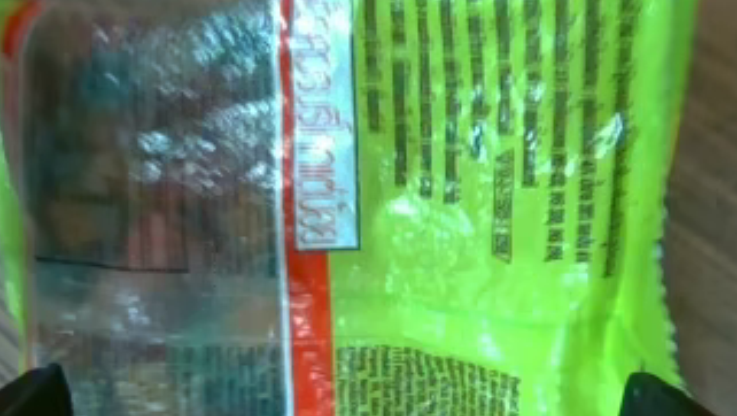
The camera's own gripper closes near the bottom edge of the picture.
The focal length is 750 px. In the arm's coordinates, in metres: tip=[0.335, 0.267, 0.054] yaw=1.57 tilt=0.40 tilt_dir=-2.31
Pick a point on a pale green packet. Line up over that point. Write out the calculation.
Pale green packet: at (331, 180)
Spot straight below the gripper: (419, 279)
Error right in the image ≈ -0.017 m
Error up in the image ≈ 0.018 m
Image right, in the arm's axes = (cos(yaw), sin(yaw)) = (cos(1.57), sin(1.57)) = (0.001, 1.000)
Image up, in the arm's axes = (-sin(yaw), cos(yaw)) = (-1.000, 0.001)
Move = error right × image right + error up × image up = -0.017 × (0.001, 1.000) + 0.018 × (-1.000, 0.001) = (-0.018, -0.017) m
New position = tip + move = (0.335, 0.267) + (-0.018, -0.017) = (0.317, 0.250) m
Distance to move = √((-0.018)² + (-0.017)²) = 0.025 m
Lined up before the move (within 0.02 m)? 0.025 ≥ 0.02, so no
